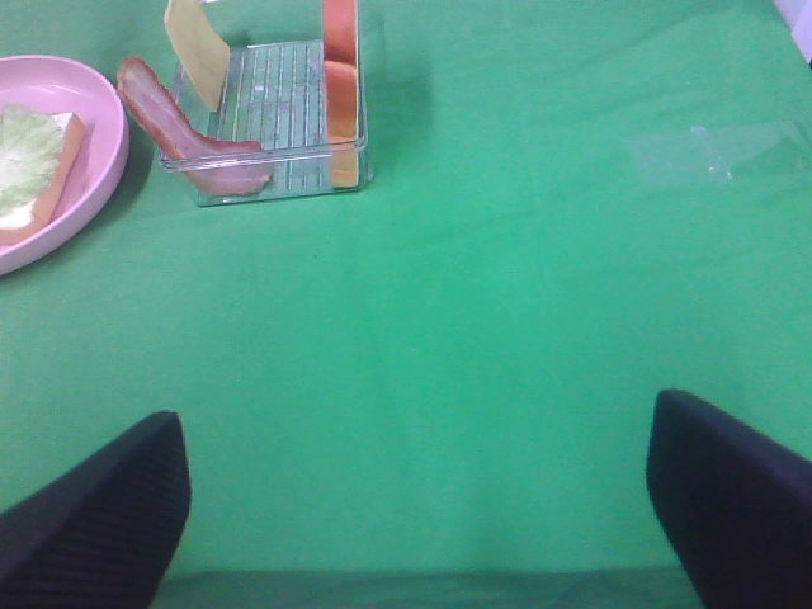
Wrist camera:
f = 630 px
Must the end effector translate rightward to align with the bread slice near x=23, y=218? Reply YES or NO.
NO.
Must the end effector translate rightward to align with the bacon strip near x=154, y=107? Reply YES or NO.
NO.
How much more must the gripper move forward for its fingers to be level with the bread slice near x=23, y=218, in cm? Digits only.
29.9
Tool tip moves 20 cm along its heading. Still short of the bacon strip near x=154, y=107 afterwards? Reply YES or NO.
YES.
